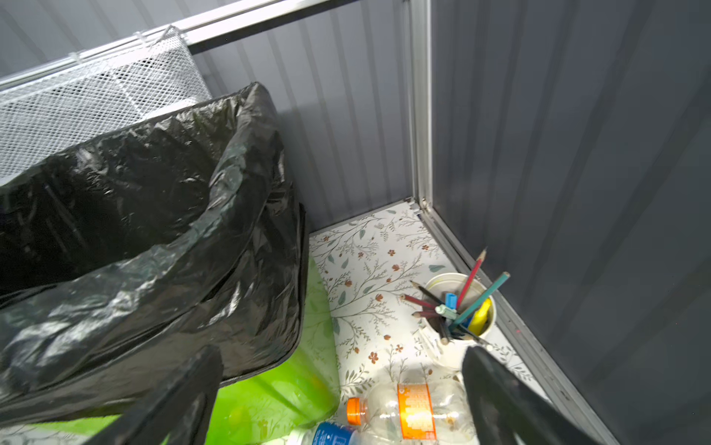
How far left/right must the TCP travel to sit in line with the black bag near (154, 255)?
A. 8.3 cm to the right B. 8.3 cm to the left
B
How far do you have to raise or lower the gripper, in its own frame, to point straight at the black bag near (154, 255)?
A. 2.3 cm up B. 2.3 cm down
A
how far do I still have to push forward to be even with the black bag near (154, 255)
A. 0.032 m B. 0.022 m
A
